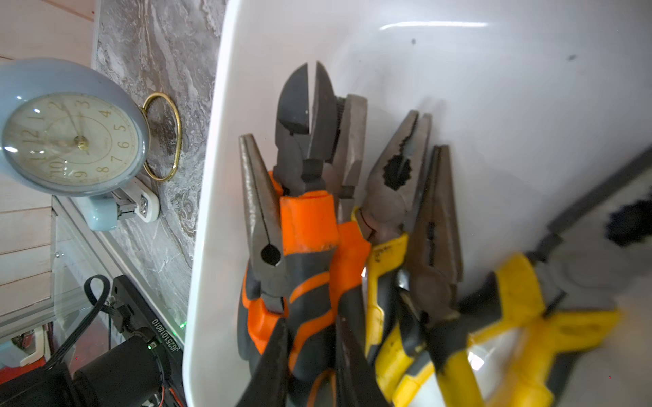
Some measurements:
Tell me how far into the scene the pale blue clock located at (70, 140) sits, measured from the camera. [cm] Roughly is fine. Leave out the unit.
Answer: 15
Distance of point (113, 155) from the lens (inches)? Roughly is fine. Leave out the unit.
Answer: 7
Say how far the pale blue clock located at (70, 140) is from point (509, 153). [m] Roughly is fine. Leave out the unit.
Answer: 0.25
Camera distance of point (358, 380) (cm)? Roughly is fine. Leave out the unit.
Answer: 6
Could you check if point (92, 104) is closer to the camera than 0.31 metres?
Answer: Yes.
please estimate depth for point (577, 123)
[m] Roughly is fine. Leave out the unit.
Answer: 0.08
